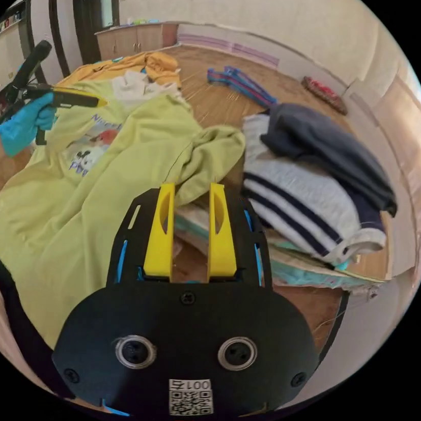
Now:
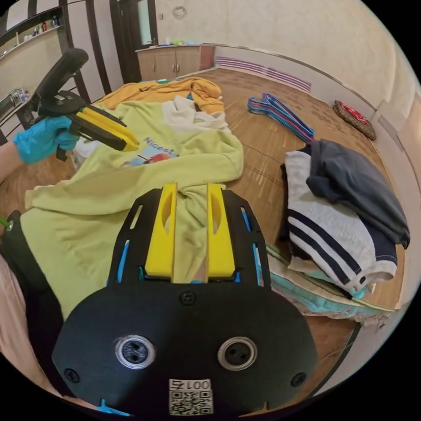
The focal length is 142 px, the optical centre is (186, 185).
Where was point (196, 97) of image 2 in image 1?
[150, 71]
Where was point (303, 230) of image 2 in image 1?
[261, 193]
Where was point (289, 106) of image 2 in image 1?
[253, 78]
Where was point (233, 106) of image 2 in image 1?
[192, 78]
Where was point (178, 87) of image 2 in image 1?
[131, 62]
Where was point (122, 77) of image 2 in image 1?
[82, 61]
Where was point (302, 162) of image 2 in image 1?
[259, 124]
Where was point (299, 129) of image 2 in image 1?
[261, 97]
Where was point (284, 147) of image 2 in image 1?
[244, 115]
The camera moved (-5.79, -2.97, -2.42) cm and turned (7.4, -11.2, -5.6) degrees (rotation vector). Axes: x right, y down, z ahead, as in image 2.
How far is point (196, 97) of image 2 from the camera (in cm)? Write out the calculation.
In image 1: (150, 71)
Lens distortion: too large to triangulate
Depth by eye: about 65.8 cm
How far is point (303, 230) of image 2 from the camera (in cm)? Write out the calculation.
In image 1: (261, 193)
Lens distortion: too large to triangulate
Depth by eye: about 18.4 cm
